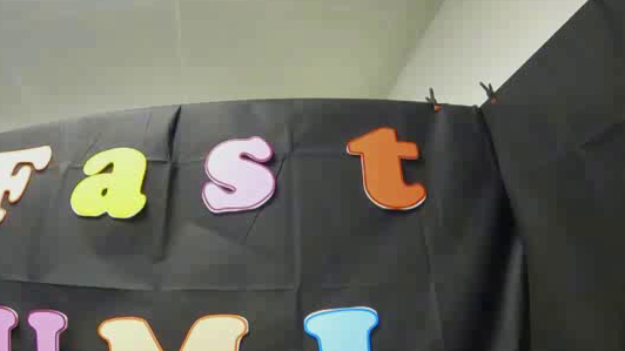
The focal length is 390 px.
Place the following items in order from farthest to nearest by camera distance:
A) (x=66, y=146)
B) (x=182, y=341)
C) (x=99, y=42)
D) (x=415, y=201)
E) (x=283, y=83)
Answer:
(x=283, y=83), (x=99, y=42), (x=66, y=146), (x=415, y=201), (x=182, y=341)

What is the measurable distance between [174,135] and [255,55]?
68.60 inches

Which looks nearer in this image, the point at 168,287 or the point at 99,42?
the point at 168,287

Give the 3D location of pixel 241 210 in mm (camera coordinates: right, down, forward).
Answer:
(-179, 99, 940)

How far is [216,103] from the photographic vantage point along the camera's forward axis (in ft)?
3.950

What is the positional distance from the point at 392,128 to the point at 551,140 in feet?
1.535

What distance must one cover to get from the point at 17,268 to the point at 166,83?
230.0 cm

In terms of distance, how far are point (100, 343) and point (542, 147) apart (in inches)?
48.70

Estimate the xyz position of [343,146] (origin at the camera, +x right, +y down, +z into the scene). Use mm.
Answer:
(88, -97, 1072)

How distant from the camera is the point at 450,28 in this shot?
78.76 inches

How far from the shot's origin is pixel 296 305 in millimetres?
795

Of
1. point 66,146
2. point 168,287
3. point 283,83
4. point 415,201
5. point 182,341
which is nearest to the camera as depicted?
point 182,341

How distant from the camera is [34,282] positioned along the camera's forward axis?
75.9cm

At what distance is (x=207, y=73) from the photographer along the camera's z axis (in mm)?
2732

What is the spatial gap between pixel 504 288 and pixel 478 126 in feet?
1.935

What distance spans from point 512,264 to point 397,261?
31.2 cm

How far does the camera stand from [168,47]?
8.058ft

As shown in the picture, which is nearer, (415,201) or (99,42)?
(415,201)

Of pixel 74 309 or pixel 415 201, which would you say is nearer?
pixel 74 309

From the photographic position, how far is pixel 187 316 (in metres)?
0.756

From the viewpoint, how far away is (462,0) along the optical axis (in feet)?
6.140

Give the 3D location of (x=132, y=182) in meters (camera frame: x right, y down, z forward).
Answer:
(-0.506, 0.004, 0.987)

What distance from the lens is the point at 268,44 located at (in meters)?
2.544
